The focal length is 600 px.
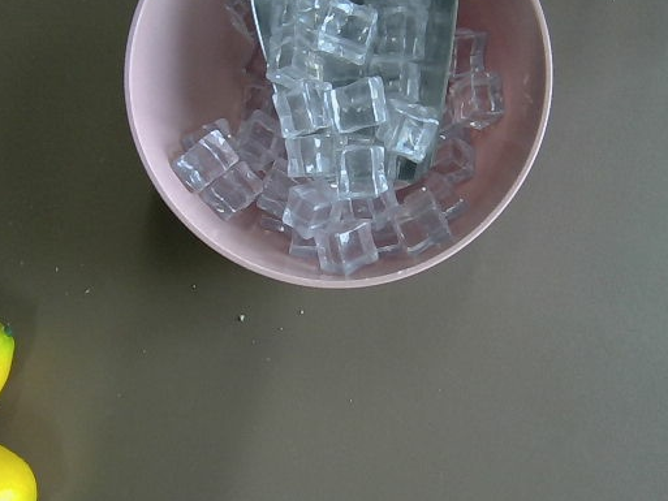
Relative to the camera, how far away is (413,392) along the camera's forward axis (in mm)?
373

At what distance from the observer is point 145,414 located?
0.374 metres

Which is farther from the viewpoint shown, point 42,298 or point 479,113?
point 42,298

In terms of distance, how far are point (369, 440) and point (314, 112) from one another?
204 mm

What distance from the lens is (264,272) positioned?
278 millimetres

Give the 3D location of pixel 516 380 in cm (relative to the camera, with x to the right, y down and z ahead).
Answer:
(11.2, 8.0, 37.3)

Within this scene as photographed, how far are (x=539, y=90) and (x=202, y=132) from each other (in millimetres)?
173

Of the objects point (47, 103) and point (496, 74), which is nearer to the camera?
point (496, 74)

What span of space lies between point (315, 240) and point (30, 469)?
0.788 ft

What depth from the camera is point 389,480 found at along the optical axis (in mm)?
371

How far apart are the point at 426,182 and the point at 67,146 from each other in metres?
0.230

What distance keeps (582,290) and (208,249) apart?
23.4cm

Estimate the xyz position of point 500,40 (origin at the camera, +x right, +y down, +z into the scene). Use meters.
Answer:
(0.087, -0.109, 0.315)

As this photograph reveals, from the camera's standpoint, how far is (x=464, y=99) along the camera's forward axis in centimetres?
32.4

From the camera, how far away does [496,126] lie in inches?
12.82

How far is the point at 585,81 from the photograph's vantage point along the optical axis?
1.245ft

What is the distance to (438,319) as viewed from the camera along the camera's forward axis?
37.5 centimetres

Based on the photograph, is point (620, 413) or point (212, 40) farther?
point (620, 413)

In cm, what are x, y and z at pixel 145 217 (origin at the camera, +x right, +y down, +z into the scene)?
(-12.0, -2.1, 38.0)

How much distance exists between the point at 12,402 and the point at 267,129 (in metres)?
0.238

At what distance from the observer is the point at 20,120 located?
1.257 feet
